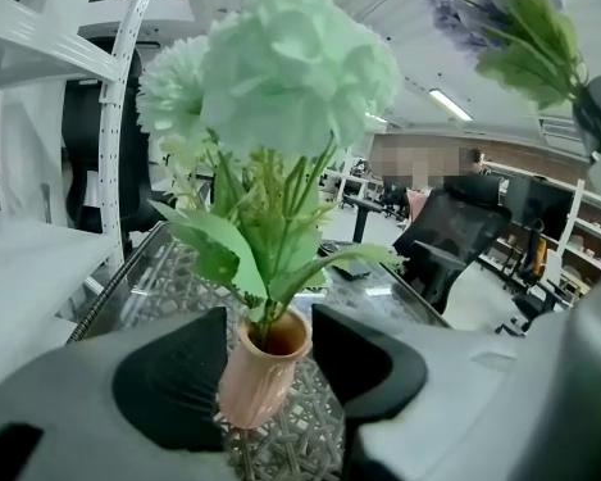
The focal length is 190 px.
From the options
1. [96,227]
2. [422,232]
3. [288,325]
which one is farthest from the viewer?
[422,232]

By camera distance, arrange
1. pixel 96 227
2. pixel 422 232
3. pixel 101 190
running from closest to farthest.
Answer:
pixel 101 190
pixel 96 227
pixel 422 232

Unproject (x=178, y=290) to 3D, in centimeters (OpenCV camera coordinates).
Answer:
(-19.9, 8.9, 28.1)

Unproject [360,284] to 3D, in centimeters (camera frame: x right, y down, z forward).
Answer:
(14.4, 10.5, 46.5)

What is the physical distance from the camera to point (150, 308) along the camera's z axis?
0.23 meters

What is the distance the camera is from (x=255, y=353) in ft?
0.35

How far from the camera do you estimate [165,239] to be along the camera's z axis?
38.7 centimetres

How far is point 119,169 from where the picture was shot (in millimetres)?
541

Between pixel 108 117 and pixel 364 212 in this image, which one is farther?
pixel 364 212

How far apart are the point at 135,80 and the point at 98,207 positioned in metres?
0.54

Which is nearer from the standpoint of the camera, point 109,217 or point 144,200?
point 109,217

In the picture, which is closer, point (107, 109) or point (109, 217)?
point (107, 109)

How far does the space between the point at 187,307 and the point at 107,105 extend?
0.47 meters

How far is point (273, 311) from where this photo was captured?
11.4cm

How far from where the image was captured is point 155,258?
1.054 feet

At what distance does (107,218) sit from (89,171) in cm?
44.1

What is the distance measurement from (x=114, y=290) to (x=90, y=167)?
0.70m

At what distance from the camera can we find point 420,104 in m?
3.08

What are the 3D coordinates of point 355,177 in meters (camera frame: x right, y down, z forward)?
(1.130, -1.236, 3.760)

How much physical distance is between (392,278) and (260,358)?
50.1 centimetres

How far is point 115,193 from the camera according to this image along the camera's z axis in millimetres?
345

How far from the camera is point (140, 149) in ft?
1.81

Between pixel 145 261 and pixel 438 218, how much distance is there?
1.24 meters
